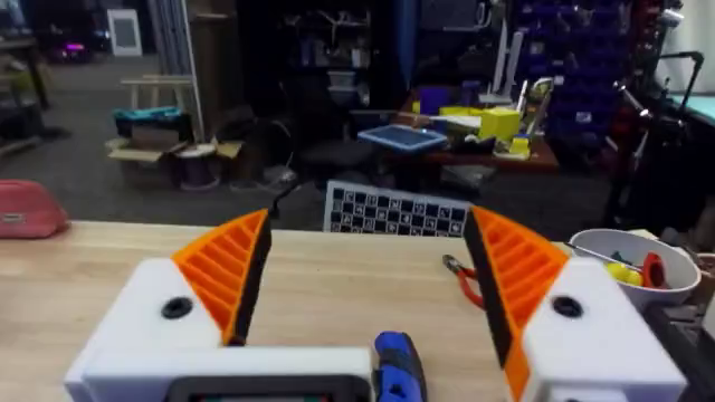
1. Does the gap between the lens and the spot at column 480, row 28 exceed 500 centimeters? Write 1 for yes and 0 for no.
0
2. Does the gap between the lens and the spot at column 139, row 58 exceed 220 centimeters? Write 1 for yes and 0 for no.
1
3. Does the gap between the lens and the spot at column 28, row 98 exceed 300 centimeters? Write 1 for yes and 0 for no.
1
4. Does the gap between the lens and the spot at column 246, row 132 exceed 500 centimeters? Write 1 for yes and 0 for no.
0
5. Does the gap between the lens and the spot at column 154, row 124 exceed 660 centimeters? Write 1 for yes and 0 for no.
0
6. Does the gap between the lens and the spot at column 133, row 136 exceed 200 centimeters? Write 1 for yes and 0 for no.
1
